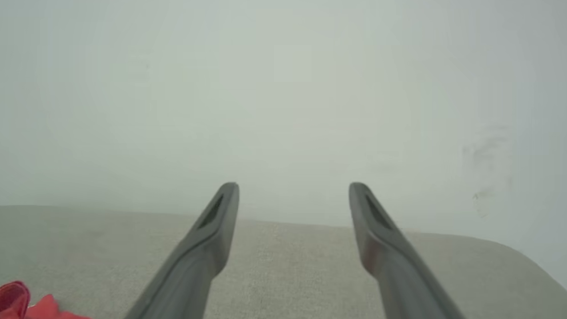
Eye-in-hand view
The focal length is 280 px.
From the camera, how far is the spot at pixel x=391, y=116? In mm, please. 574 mm
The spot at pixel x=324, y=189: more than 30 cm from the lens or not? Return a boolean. True
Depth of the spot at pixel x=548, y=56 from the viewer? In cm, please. 50 cm
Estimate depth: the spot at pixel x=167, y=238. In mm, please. 435 mm
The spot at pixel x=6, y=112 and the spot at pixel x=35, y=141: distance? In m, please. 0.11 m
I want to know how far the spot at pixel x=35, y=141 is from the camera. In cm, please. 74 cm
